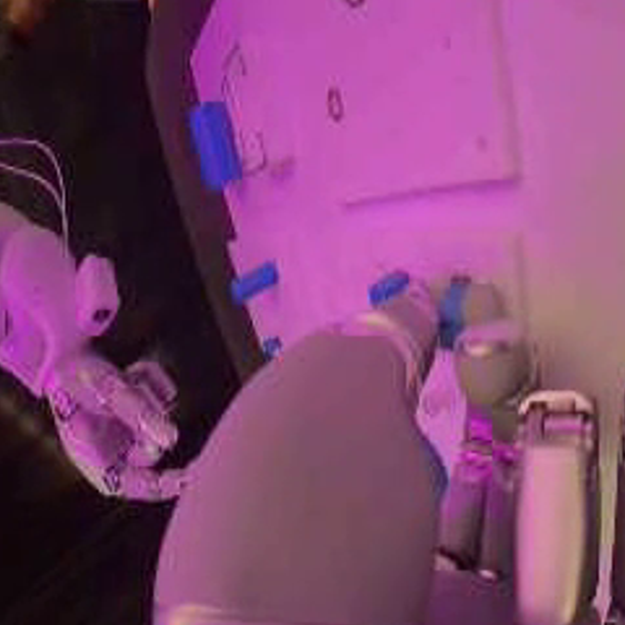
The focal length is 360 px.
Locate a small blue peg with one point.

(457, 300)

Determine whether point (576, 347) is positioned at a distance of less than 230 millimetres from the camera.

Yes.

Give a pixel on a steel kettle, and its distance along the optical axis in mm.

No steel kettle in this image.

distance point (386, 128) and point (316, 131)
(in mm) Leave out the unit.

58

